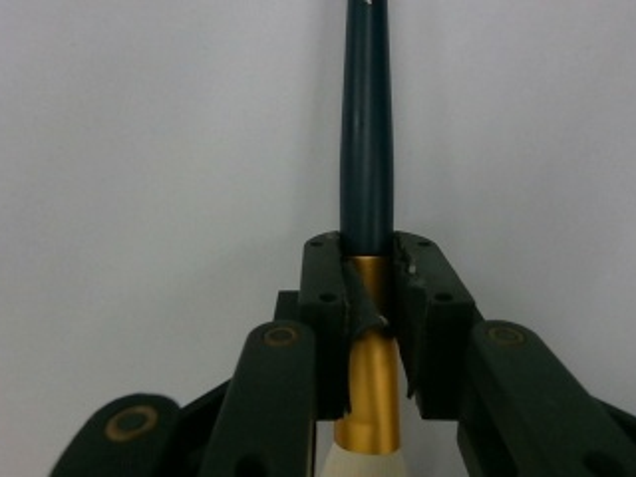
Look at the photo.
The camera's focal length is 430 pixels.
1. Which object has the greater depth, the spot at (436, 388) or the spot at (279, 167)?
The spot at (279, 167).
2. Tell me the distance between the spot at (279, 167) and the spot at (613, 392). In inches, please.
4.4 inches.
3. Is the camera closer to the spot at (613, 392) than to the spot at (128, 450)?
No.
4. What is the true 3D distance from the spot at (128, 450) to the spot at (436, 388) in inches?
1.9 inches.
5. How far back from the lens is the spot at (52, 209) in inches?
4.6 inches.
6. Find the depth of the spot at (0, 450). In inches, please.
4.7 inches.
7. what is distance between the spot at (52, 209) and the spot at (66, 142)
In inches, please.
0.7 inches.
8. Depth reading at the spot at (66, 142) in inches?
4.5 inches.
